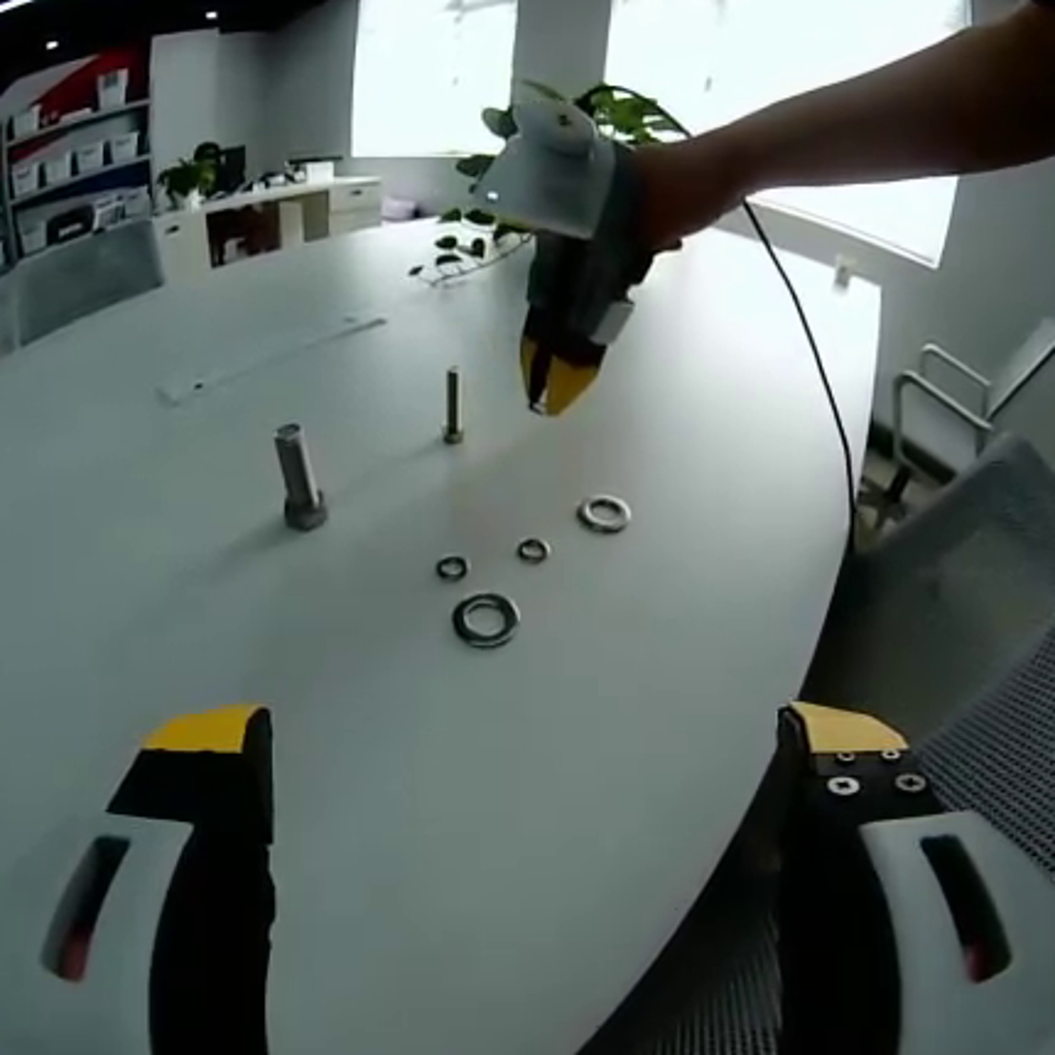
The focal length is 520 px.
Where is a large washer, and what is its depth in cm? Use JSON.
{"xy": [484, 619], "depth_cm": 27.0}
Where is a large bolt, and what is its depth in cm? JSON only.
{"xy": [298, 479], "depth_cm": 29.9}
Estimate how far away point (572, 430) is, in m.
0.429
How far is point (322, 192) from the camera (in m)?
2.381
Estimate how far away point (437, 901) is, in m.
0.153
